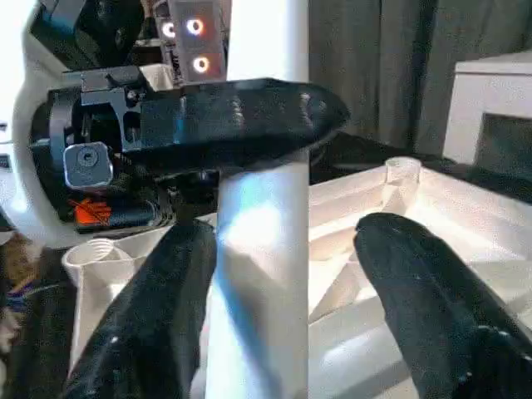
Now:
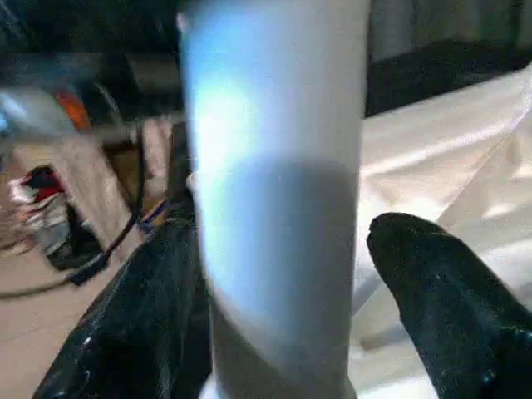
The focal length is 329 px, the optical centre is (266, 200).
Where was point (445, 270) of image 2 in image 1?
on the gripper
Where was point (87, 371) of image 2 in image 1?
on the gripper
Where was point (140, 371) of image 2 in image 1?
on the gripper
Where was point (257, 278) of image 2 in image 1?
out of view
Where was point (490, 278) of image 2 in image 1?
on the gripper
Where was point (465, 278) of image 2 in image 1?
on the gripper
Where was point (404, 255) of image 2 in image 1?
on the gripper
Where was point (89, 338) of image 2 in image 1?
on the gripper
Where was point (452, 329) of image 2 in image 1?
on the gripper
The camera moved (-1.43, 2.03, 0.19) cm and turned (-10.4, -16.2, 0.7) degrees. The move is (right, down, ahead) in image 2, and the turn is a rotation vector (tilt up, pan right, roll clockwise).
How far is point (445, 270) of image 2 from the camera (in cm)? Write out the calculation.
Match in image 1: it moves with the camera, so can't triangulate
Depth: about 7.0 cm
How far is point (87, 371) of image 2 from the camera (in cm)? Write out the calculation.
Match in image 1: it moves with the camera, so can't triangulate
Depth: about 5.3 cm
